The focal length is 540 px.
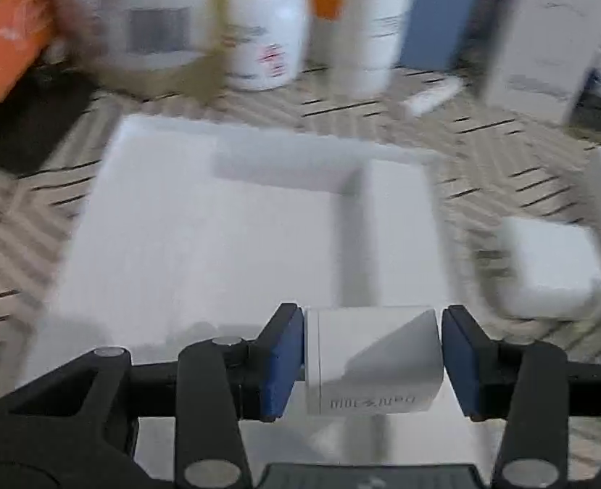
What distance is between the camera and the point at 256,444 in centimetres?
20.3

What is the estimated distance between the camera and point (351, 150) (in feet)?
0.94

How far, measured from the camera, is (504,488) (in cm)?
5.8

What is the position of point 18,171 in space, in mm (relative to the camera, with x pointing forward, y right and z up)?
(278, -163, 37)

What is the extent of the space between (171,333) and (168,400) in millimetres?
108

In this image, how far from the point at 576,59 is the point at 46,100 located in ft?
1.24

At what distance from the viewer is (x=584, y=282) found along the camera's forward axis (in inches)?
9.55

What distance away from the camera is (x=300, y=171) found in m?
0.29

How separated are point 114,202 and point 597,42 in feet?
1.13

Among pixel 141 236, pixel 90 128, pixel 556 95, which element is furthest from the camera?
pixel 556 95

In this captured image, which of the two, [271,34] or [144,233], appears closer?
[144,233]

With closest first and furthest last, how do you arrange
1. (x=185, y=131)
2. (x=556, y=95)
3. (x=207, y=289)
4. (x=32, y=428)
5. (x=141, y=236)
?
1. (x=32, y=428)
2. (x=141, y=236)
3. (x=207, y=289)
4. (x=185, y=131)
5. (x=556, y=95)

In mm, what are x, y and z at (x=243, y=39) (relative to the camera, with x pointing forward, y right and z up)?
(335, -40, 132)

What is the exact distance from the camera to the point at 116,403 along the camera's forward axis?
0.08 meters

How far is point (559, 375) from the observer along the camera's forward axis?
0.273 feet

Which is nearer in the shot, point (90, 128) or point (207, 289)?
point (207, 289)

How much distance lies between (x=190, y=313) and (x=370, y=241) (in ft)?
0.29

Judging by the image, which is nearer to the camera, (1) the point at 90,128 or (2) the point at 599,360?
(2) the point at 599,360

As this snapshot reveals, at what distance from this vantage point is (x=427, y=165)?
0.28 m

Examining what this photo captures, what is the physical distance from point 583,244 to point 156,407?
245 millimetres

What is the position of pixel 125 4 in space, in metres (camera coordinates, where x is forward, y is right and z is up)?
(0.289, -0.109, 0.139)

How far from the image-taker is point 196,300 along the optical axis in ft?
0.80

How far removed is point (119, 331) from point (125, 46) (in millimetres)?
195
